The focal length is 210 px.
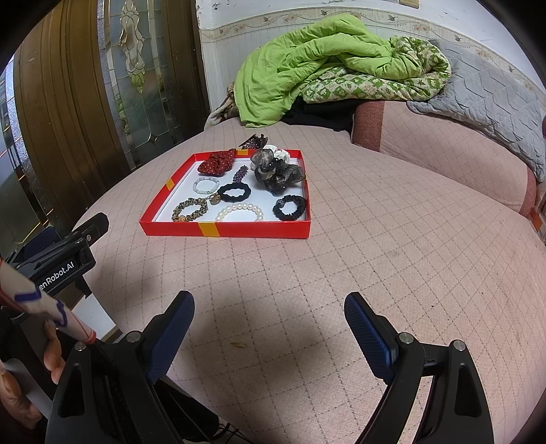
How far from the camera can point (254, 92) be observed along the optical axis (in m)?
0.61

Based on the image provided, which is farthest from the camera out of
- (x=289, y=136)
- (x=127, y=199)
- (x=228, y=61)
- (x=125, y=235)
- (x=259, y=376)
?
(x=228, y=61)

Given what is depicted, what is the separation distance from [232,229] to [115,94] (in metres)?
0.92

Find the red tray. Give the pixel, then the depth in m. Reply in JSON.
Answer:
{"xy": [239, 230], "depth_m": 0.284}

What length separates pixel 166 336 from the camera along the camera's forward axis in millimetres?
74

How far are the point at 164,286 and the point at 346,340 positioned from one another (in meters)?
0.22

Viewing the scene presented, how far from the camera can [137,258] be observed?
10.80 inches

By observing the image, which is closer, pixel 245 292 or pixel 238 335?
pixel 238 335

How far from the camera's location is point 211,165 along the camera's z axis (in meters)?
0.41

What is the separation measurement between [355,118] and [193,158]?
1.766ft

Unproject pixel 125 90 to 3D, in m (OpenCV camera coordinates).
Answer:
(-0.648, -0.654, 0.599)

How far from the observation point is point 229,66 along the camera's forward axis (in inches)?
35.33

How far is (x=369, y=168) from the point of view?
0.45 meters

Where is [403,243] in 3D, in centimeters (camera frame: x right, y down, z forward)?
(20.8, 1.2, 27.7)

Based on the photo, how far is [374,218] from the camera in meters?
0.32

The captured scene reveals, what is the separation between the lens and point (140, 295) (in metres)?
0.23

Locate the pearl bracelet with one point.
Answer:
(240,207)

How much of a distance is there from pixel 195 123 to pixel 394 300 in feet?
4.08

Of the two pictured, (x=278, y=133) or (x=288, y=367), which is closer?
(x=288, y=367)
